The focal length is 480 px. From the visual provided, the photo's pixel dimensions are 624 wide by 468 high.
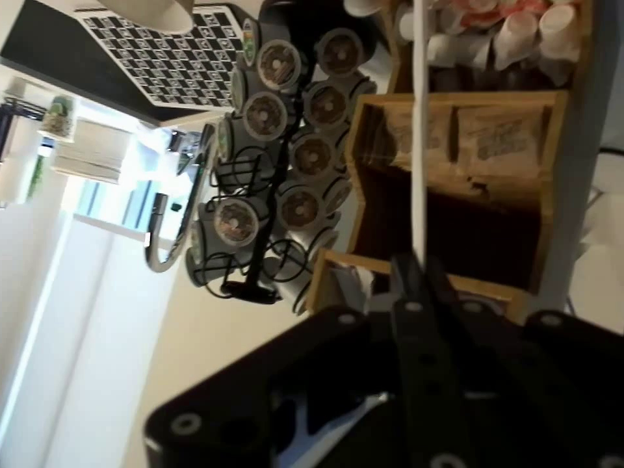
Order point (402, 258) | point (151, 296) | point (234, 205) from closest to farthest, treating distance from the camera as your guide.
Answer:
1. point (402, 258)
2. point (234, 205)
3. point (151, 296)

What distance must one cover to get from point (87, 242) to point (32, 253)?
0.723m

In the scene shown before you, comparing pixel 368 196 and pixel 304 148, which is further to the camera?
pixel 304 148

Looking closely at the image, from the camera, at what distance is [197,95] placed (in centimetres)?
80.2

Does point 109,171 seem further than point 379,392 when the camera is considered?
Yes

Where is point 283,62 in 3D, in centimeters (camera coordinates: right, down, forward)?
(-3.0, -18.1, 50.7)

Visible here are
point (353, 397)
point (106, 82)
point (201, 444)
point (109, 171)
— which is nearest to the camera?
point (201, 444)

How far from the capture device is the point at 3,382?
3030 millimetres

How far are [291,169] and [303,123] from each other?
5.6 centimetres

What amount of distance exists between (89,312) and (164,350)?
1.224 metres

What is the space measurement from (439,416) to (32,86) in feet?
5.238

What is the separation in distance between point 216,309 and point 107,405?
3.957 ft

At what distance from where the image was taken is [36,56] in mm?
1088

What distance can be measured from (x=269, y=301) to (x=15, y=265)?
3007 mm

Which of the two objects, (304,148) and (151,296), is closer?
(304,148)

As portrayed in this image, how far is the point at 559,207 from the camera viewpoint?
0.353 metres

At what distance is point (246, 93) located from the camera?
0.527 m

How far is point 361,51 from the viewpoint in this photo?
1.692ft

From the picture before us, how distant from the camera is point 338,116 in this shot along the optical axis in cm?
51.5

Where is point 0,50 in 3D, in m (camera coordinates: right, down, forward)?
(-0.701, -0.414, 1.101)

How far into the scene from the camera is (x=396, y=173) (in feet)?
1.412

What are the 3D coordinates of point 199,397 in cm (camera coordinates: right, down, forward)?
(-2.1, 3.1, 9.2)

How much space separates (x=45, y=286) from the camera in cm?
291.0
